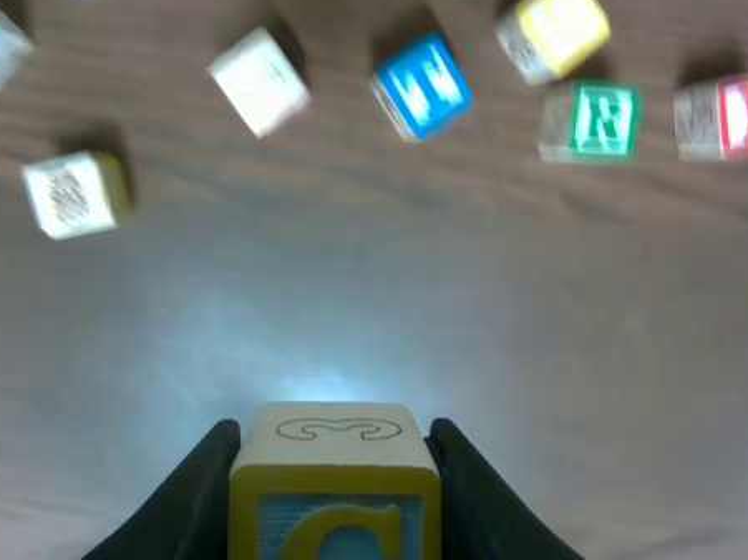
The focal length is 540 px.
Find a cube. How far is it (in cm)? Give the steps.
Pixel: (422, 88)
Edge pixels: (400, 54), (445, 126)
Size in the image = sqrt((445 - 400)^2 + (126 - 54)^2) = 85 px
Actual size ≈ 3.6 cm
Distance = focal length * actual size / size in the image = 540 * 3.6 / 85 = 22.9 cm
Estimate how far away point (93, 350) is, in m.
0.276
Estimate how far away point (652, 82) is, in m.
0.261
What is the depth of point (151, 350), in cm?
27.8
